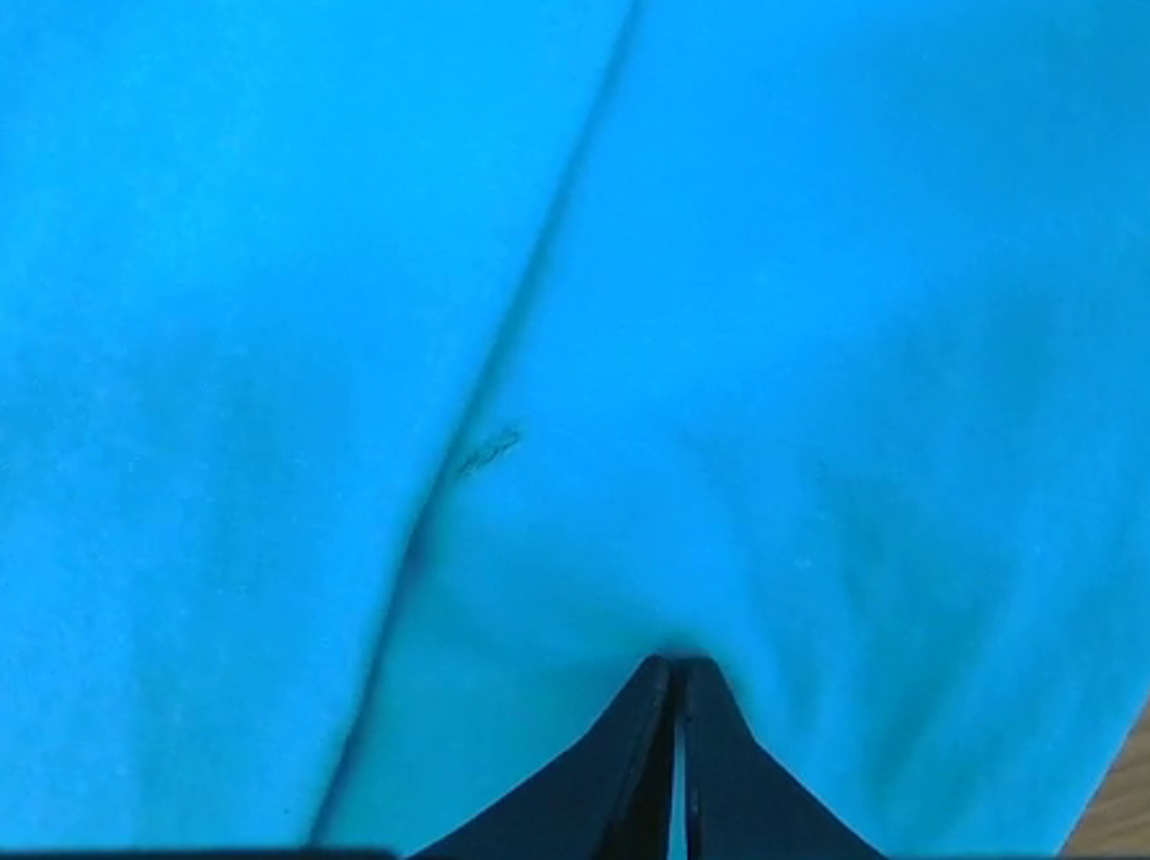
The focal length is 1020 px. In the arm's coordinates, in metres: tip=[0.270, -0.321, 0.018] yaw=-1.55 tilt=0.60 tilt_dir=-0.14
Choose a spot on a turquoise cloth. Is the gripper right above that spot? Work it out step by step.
Turquoise cloth: at (417, 326)
Going straight down, the gripper lands at: (676, 684)
Gap right in the image ≈ -0.033 m
Gap up in the image ≈ 0.053 m
Image right, in the arm's axes = (cos(yaw), sin(yaw)) = (cos(-1.55), sin(-1.55)) = (0.021, -1.000)
Image up, in the arm's axes = (-sin(yaw), cos(yaw)) = (1.000, 0.021)
Move = gap right × image right + gap up × image up = -0.033 × (0.021, -1.000) + 0.053 × (1.000, 0.021) = (0.052, 0.034) m
Goal = tip + move = (0.270, -0.321) + (0.052, 0.034) = (0.322, -0.287) m
Length of the move = √(0.052² + 0.034²) = 0.062 m
Lined up (within 0.02 m)? 0.062 ≥ 0.02, so no
